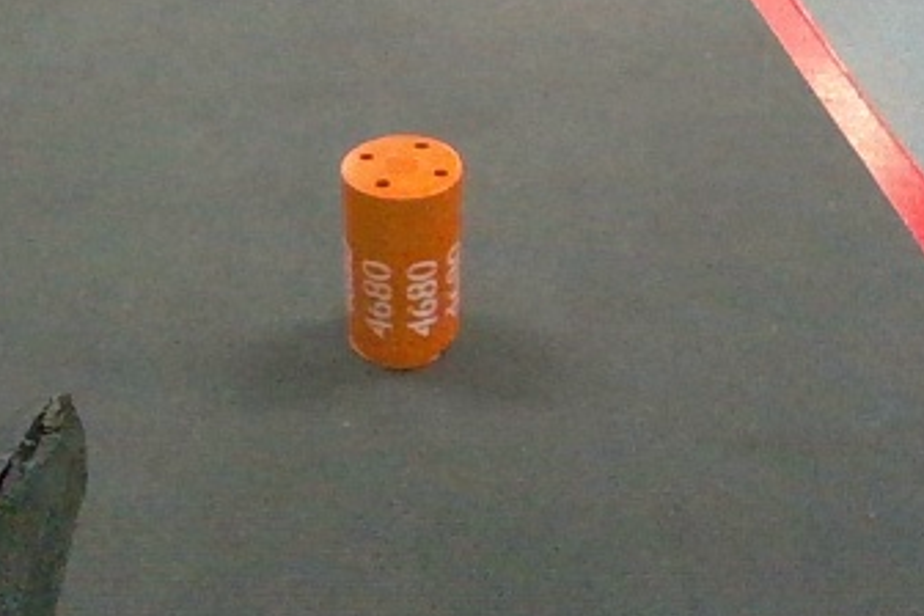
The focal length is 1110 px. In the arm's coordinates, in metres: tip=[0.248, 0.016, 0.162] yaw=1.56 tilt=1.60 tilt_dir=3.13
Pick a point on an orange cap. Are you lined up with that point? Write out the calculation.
Orange cap: pixel (402, 180)
Going straight down, the gripper lands: below the picture
Offset right in the picture ~ -0.021 m
Offset up in the picture ~ 0.269 m
Picture right, in the arm's axes = (cos(yaw), sin(yaw)) = (cos(1.56), sin(1.56)) = (0.011, 1.000)
Picture up, in the arm's axes = (-sin(yaw), cos(yaw)) = (-1.000, 0.011)
Move = offset right * picture right + offset up * picture up = -0.021 * (0.011, 1.000) + 0.269 * (-1.000, 0.011) = (-0.269, -0.018) m
Goal = tip + move = (0.248, 0.016) + (-0.269, -0.018) = (-0.021, -0.002) m
Length of the move = sqrt((-0.269)**2 + (-0.018)**2) = 0.270 m
Lined up (within 0.02 m)? 0.270 >= 0.02, so no
